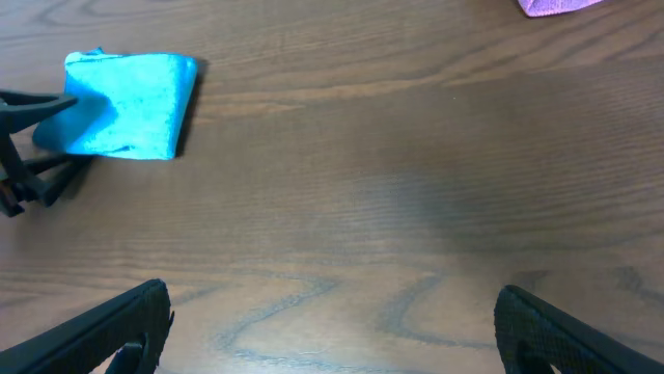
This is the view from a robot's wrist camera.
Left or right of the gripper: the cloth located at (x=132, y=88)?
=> The cloth located at (x=132, y=88)? left.
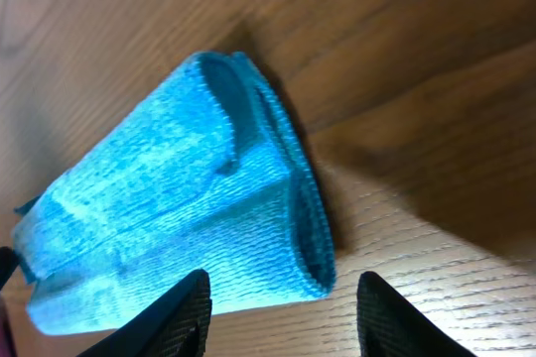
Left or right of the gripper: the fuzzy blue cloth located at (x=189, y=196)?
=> The fuzzy blue cloth located at (x=189, y=196)? left.
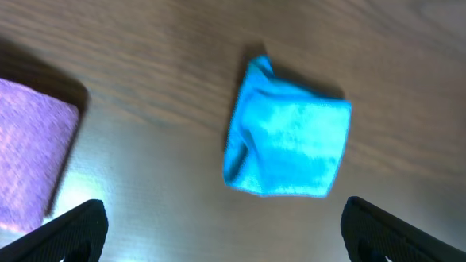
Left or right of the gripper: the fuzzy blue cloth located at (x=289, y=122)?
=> The fuzzy blue cloth located at (x=289, y=122)? right.
